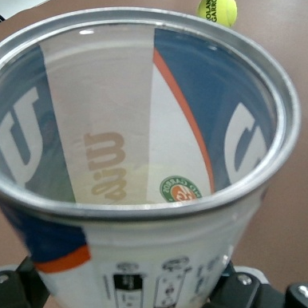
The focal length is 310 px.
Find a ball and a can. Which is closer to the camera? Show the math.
Ball: at (216, 7), depth ≈ 49.6 cm
Can: at (132, 176), depth ≈ 16.5 cm
Depths: 16.5 < 49.6
Answer: can
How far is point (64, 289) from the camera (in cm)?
9.3
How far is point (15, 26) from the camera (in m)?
0.519
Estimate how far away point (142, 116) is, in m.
0.147
